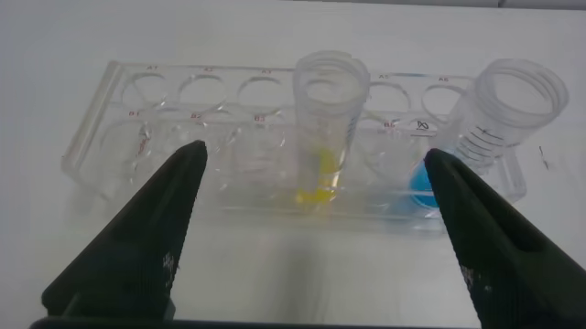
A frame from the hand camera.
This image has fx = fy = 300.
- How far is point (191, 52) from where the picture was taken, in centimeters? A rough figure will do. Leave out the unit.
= 30
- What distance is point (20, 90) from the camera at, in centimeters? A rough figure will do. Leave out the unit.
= 28
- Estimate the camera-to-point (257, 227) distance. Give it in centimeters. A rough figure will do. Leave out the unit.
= 21
